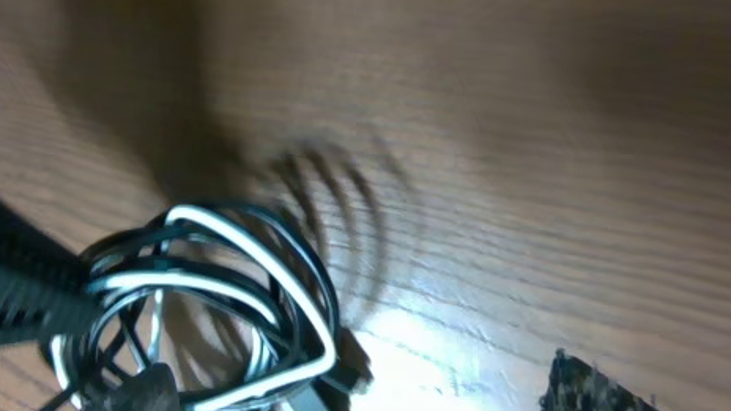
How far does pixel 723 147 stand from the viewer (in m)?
0.16

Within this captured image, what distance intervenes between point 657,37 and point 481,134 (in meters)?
0.06

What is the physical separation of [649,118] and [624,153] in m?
0.01

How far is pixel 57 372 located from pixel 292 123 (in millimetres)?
120

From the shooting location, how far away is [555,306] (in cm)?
17.9

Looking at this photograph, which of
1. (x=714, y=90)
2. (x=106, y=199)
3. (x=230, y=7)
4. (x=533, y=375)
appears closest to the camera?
(x=714, y=90)

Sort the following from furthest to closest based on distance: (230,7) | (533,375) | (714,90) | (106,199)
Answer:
(106,199) → (230,7) → (533,375) → (714,90)

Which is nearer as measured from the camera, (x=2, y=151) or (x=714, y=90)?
(x=714, y=90)

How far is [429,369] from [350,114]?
10.1cm

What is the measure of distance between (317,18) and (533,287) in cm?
12.7

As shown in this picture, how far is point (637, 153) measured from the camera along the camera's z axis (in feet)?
0.55

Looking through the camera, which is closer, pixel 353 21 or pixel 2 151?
pixel 353 21

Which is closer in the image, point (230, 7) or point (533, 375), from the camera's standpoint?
point (533, 375)

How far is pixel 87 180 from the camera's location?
23.2 centimetres

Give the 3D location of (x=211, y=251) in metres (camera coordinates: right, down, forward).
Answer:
(-0.065, 0.020, 0.215)

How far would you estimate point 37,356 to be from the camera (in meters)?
0.25

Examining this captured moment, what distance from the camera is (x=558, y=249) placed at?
6.97 inches

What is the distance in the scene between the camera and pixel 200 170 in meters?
0.21

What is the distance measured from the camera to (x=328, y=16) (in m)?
0.19

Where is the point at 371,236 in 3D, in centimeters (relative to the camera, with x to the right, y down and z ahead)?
(0.2, 1.2, 19.6)

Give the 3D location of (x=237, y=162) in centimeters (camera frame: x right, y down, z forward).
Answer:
(-5.3, -1.7, 21.0)

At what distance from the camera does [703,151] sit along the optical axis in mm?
163

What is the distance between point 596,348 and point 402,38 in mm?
128
